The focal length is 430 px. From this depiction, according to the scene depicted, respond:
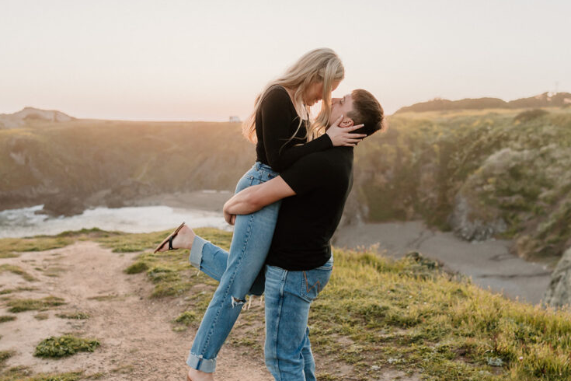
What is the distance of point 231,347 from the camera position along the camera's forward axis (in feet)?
21.1

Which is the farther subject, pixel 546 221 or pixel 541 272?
pixel 546 221

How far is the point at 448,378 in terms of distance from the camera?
15.5ft

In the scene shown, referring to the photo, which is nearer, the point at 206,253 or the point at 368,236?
the point at 206,253

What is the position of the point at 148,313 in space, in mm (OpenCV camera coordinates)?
(-2660, 2401, 8211)

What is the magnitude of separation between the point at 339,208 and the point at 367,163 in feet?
182

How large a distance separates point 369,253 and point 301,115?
9.38 meters

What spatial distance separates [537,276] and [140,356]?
33.6m

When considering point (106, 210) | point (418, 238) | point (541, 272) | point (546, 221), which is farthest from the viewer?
point (106, 210)

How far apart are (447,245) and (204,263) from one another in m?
43.5

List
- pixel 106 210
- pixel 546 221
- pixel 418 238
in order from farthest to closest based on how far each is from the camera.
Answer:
1. pixel 106 210
2. pixel 418 238
3. pixel 546 221

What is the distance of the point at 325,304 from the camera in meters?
7.43

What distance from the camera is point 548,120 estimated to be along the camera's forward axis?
5549 centimetres

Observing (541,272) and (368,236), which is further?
(368,236)

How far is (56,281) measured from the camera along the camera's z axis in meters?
10.7

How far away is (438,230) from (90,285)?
43696 millimetres

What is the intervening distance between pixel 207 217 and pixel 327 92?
57.1 metres

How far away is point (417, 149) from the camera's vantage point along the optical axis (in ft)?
195

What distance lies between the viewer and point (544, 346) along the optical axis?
198 inches

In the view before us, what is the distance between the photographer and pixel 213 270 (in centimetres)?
354

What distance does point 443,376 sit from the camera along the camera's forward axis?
4.77 m

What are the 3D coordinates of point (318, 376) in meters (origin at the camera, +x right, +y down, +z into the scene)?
(0.41, 2.34, 5.26)

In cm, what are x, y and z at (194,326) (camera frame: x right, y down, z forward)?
(-158, 238, 733)
